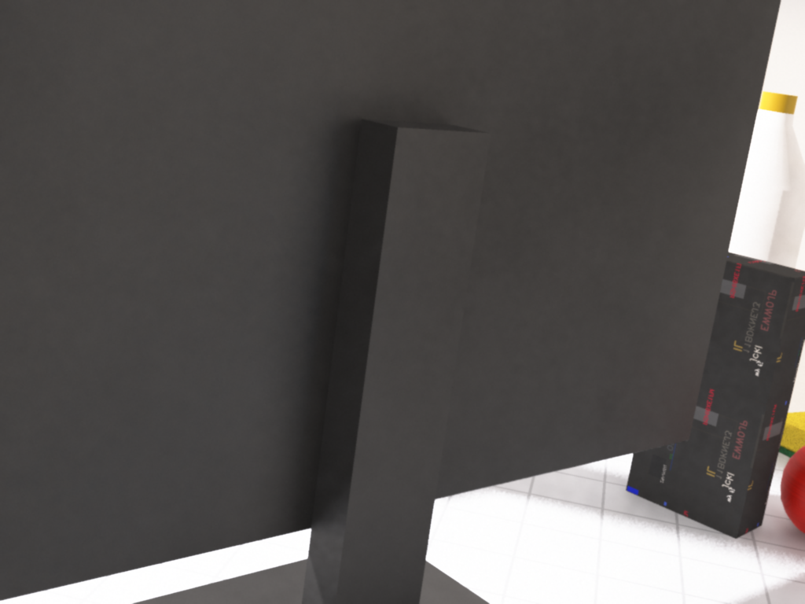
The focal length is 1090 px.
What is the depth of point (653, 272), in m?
0.65
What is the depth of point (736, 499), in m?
0.78
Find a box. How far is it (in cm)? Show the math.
Pixel: (734, 403)
Edges: (690, 518), (755, 258)
Span in the image = √((755 - 690)² + (518 - 258)²) = 268 px
True span ≈ 19.7 cm
Depth = focal length · true span / span in the image = 1090 · 19.7 / 268 = 80.1 cm
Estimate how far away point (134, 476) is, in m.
0.45
